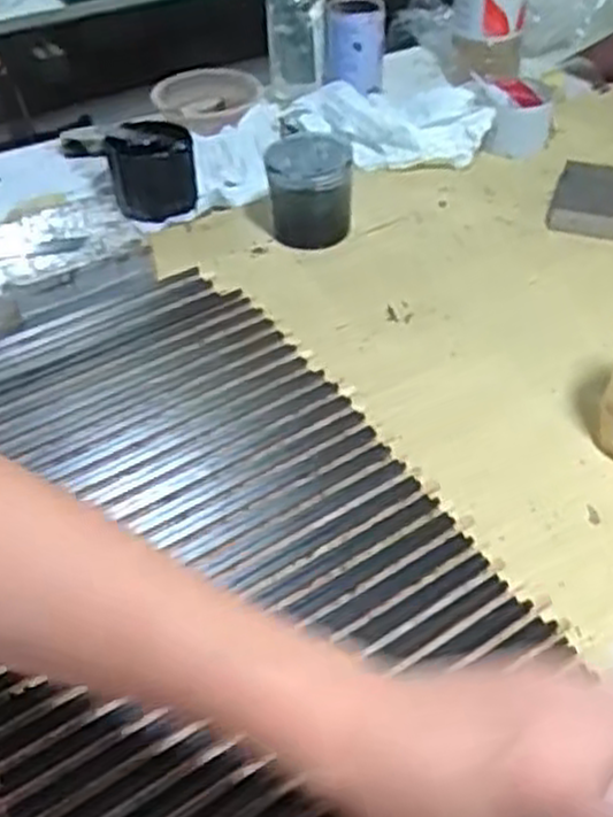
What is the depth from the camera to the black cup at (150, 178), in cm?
91.2
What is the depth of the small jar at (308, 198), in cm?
85.1
